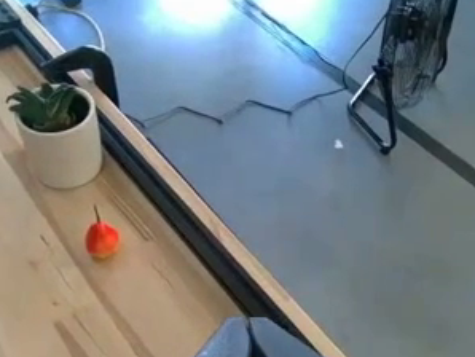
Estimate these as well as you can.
To grasp the potted plant seen at <54, 109>, the gripper must open about 7.1 cm.
At its longest, the potted plant seen at <54, 109> measures roughly 10.0 cm.
The small red fruit seen at <104, 236> is at a depth of 46.3 cm.
